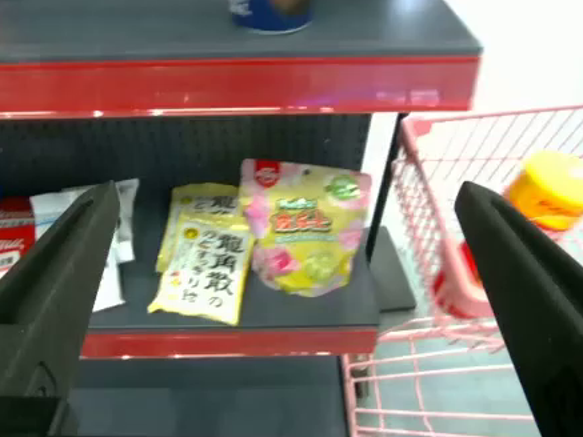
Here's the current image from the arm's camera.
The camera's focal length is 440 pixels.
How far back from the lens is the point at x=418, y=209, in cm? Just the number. 58.9
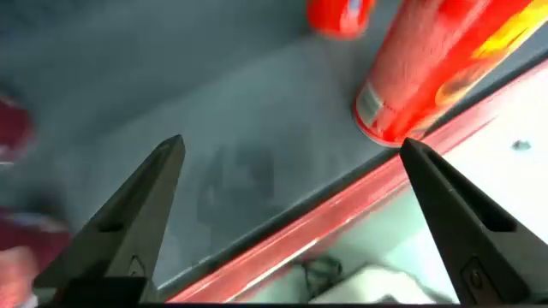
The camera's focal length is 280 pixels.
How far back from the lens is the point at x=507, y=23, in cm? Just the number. 13.0
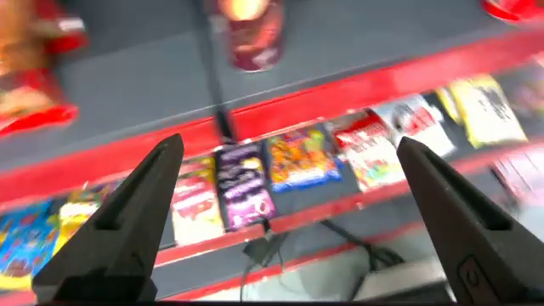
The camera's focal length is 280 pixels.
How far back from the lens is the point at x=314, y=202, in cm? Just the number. 65.5
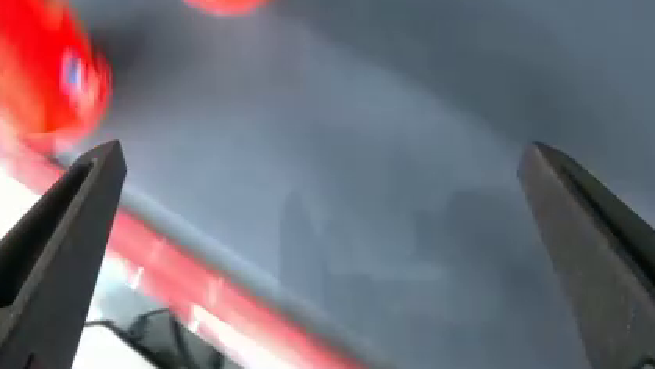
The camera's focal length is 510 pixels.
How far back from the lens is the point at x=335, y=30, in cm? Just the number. 29.7
